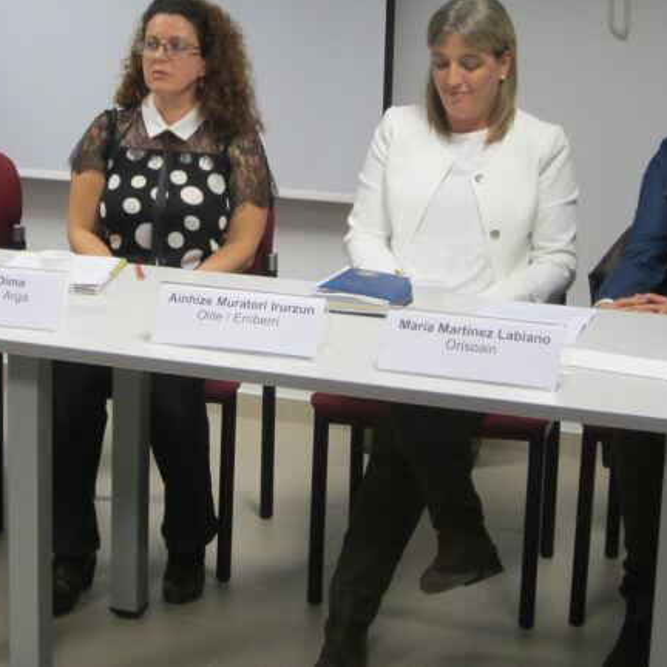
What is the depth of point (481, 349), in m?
1.895
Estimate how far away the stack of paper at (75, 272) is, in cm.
249.2
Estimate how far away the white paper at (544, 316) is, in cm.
227.1
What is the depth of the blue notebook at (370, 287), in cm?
231.1
